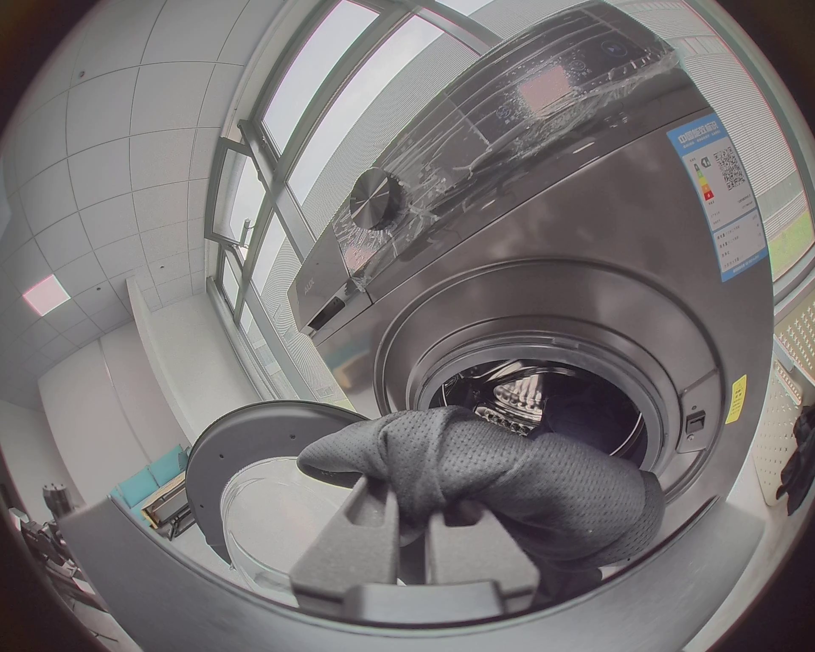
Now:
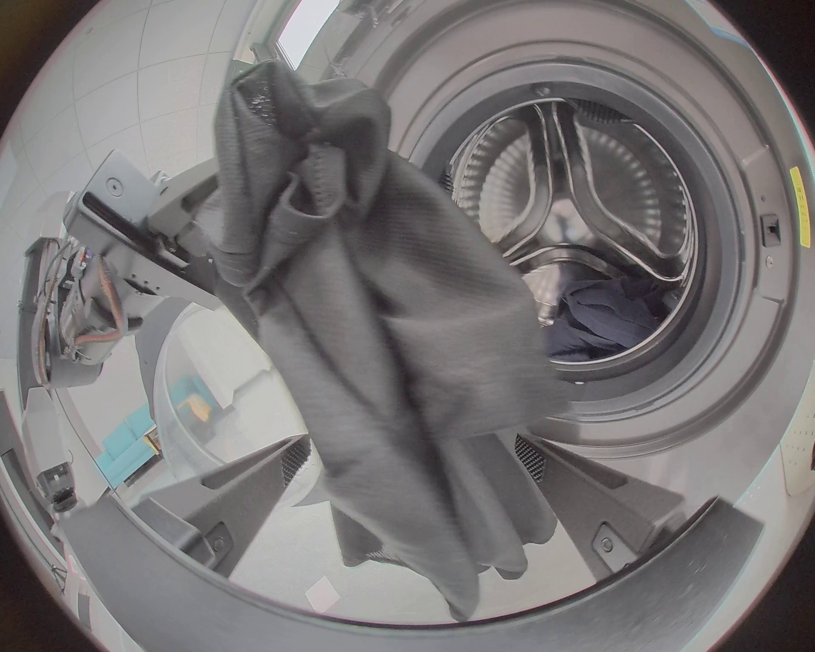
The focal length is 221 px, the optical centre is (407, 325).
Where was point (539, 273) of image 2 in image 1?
[524, 381]
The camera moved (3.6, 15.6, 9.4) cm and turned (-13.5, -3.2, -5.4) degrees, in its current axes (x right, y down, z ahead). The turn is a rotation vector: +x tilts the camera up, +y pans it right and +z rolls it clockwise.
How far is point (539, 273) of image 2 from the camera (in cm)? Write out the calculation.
In image 1: (524, 381)
Lens distortion: too large to triangulate
Estimated depth ≈ 41.0 cm
